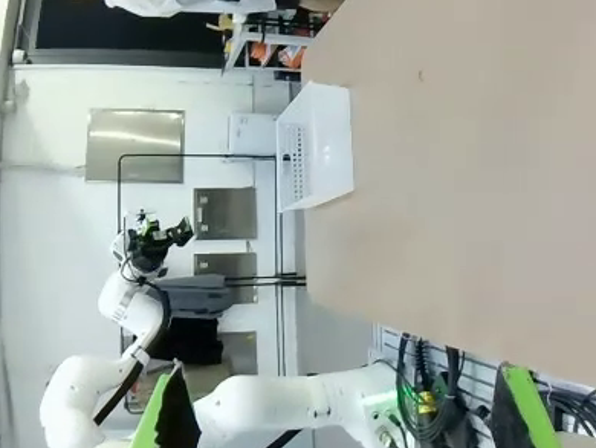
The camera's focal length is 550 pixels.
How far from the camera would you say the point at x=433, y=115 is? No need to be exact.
0.69 meters
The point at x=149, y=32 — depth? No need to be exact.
4.14 meters
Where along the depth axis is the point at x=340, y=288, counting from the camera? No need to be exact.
1.06 meters
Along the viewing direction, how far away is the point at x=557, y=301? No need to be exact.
0.47 meters
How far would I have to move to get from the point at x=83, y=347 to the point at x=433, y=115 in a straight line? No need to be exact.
3.86 meters
